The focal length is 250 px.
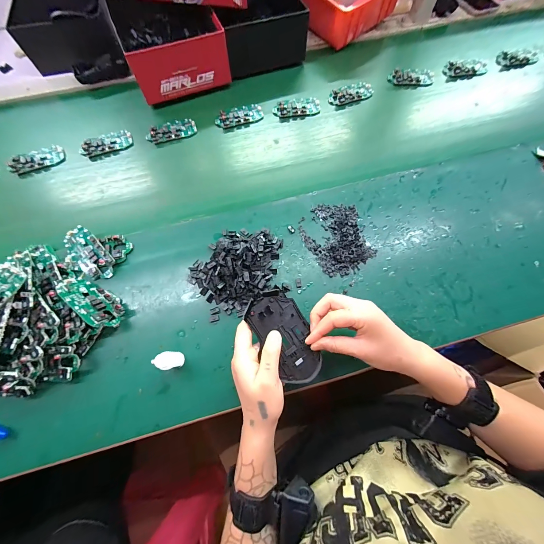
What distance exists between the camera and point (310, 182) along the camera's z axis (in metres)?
0.456

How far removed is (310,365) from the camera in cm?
30.3

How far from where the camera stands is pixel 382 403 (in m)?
0.440

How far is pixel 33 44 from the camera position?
0.512 meters

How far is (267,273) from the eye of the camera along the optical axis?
0.380 metres

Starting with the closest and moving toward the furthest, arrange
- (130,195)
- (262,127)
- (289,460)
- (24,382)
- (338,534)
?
1. (338,534)
2. (24,382)
3. (289,460)
4. (130,195)
5. (262,127)

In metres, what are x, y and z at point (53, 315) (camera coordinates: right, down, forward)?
(-0.290, 0.058, 0.328)

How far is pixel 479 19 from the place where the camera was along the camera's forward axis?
62.3 cm

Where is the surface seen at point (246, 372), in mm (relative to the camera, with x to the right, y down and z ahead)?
(-28, 113, 279)

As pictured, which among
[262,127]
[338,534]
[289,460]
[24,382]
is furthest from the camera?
[262,127]

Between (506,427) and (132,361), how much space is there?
47.6 centimetres

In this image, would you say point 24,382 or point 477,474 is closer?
point 477,474

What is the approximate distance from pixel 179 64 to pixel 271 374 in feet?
1.907

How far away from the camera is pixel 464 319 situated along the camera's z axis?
1.198 feet

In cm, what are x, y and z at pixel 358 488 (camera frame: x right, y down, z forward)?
(9.3, 23.4, 26.7)

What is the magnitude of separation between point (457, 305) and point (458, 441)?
18.3 centimetres

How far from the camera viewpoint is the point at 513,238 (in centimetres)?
41.2

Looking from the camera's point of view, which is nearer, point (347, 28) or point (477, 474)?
point (477, 474)

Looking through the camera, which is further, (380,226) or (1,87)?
(1,87)

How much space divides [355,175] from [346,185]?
33 mm

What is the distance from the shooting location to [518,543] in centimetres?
17.4

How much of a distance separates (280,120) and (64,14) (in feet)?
1.515

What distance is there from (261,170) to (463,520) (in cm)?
50.8
